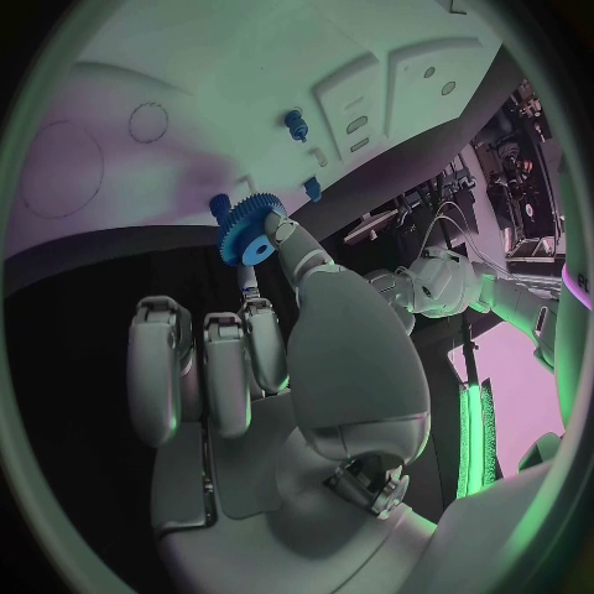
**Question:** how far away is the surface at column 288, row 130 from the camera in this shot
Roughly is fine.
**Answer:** around 0.11 m

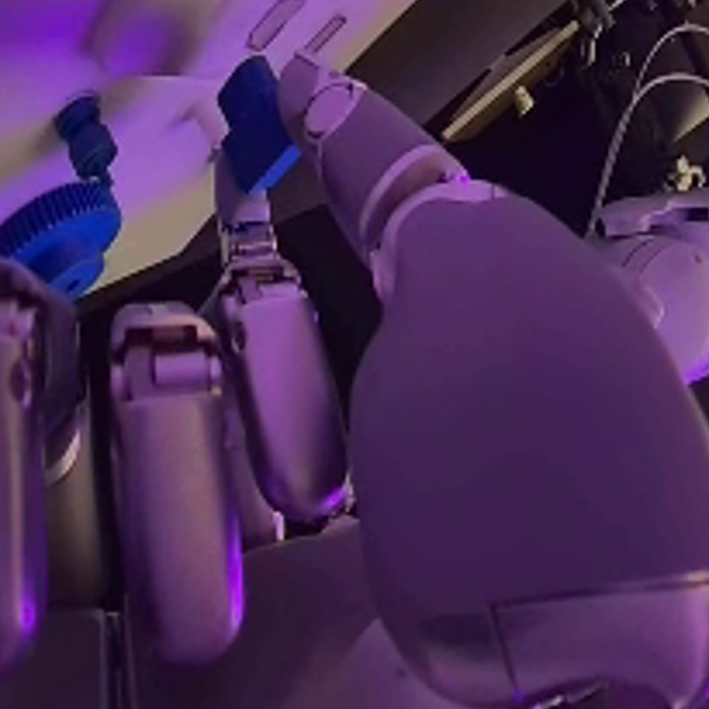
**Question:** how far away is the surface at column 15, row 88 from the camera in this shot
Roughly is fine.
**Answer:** around 0.09 m

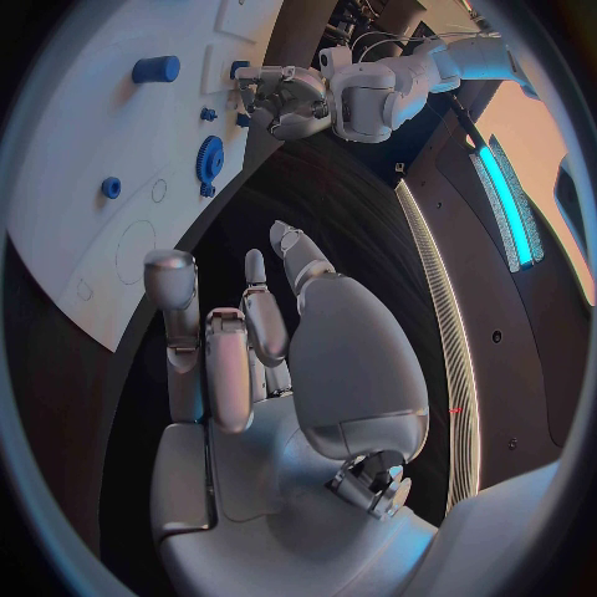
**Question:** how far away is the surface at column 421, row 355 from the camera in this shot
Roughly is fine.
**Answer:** around 0.91 m

